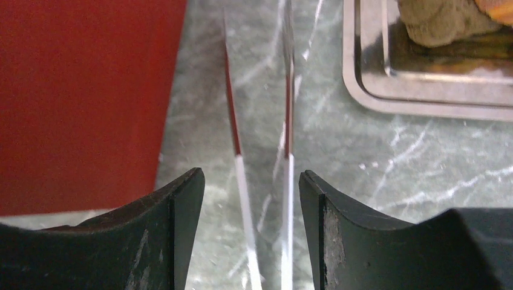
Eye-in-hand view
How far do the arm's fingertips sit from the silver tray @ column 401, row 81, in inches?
7
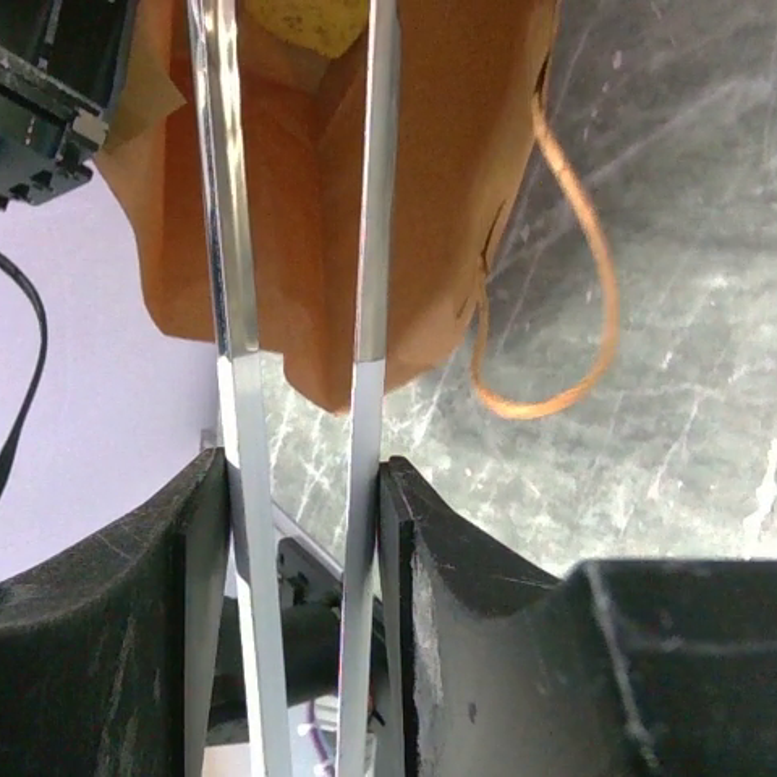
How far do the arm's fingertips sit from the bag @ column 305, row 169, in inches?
12
